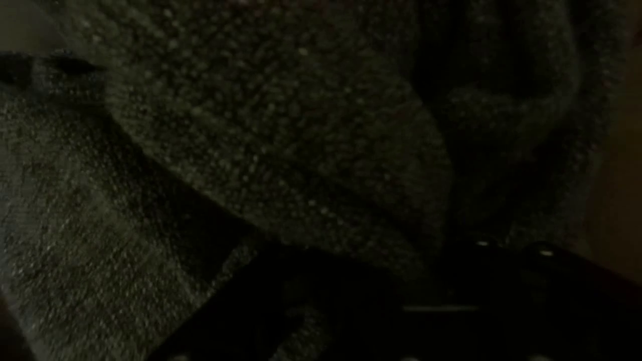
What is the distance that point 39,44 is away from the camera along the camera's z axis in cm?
25.8

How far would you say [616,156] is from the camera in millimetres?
220

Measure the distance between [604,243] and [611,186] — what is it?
1.35 inches

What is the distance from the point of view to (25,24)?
256mm

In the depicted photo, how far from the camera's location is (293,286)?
0.114 m

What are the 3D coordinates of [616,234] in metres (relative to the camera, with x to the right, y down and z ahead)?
(0.164, 0.030, 0.207)

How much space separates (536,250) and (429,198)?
0.044 metres

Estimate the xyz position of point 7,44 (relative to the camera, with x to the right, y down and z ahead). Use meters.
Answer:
(-0.221, -0.096, 0.258)

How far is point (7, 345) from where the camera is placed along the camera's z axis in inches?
12.00

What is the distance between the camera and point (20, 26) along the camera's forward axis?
256 millimetres

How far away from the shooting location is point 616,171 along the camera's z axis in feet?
0.710

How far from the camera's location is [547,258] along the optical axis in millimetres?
116

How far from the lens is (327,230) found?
0.331 ft

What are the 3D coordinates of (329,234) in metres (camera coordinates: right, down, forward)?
(0.002, 0.014, 0.101)
